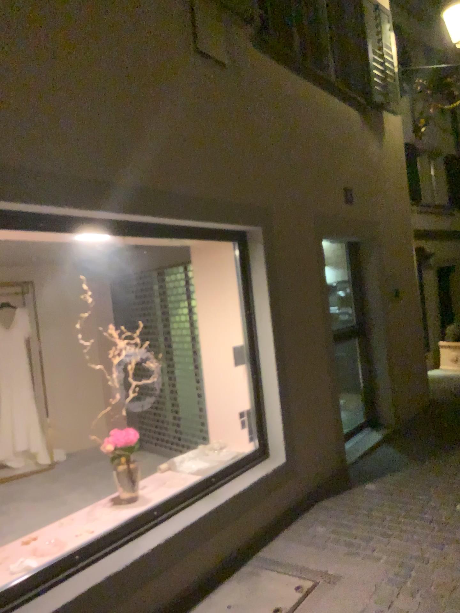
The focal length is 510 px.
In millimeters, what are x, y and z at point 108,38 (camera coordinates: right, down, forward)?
(-618, -1335, 2627)

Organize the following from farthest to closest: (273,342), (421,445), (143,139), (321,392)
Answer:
(421,445) → (321,392) → (273,342) → (143,139)

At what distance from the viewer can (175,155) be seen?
3.01 meters

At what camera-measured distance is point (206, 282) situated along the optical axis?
4.06m

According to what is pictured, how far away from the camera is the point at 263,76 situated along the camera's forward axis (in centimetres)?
394

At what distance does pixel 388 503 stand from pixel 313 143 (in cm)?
301

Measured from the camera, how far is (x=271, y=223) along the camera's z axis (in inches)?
150

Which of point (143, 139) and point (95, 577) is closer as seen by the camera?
point (95, 577)

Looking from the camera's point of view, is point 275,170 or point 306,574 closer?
point 306,574

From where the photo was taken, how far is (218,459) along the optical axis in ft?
11.4

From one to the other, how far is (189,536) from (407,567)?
1.23 meters

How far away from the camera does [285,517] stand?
3.61m

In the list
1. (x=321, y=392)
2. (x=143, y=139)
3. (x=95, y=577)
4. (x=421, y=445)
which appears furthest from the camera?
(x=421, y=445)

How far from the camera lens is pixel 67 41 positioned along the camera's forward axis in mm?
2416

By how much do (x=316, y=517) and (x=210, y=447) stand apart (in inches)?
35.1

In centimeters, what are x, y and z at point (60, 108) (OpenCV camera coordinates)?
(-77, -88, 236)

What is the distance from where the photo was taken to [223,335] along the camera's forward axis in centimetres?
397

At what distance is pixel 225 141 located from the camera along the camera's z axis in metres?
3.46

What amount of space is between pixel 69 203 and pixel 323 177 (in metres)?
2.87

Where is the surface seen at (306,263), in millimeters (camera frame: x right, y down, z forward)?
(642, -301, 4254)

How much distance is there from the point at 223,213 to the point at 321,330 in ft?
4.81

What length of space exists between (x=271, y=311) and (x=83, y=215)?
5.69ft

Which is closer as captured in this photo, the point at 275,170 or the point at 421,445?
the point at 275,170
